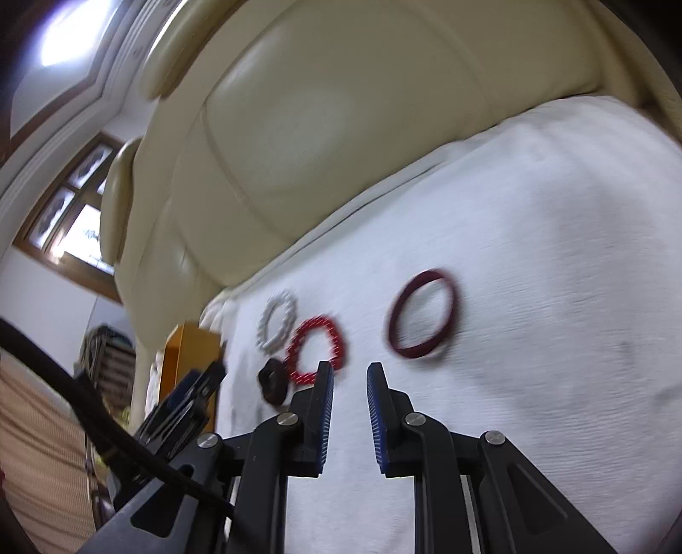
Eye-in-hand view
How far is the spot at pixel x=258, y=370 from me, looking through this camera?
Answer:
Approximately 27.1 cm.
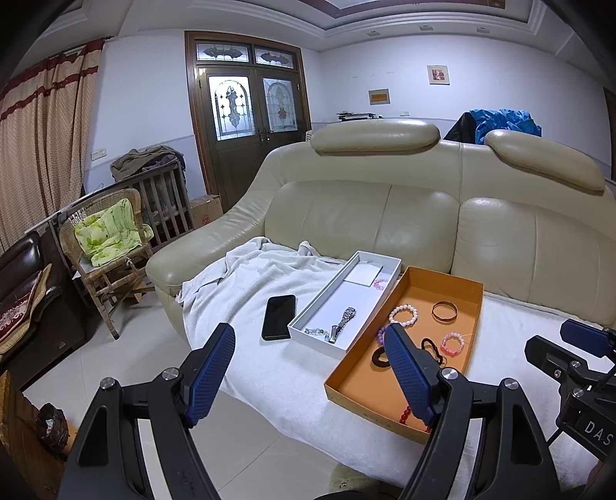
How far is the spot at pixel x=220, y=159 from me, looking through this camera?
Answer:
Approximately 266.3 cm.
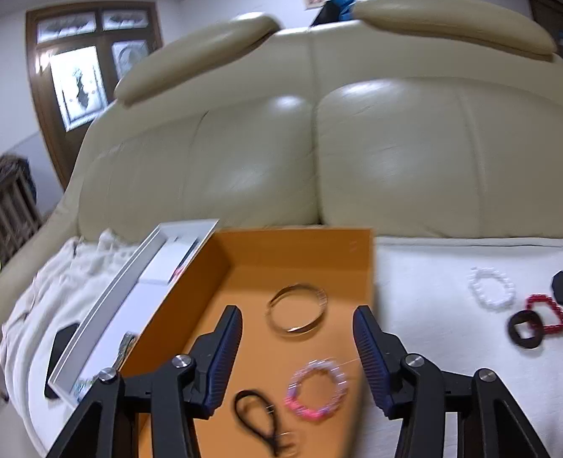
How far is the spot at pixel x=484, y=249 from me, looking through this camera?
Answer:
Approximately 27.5 cm.
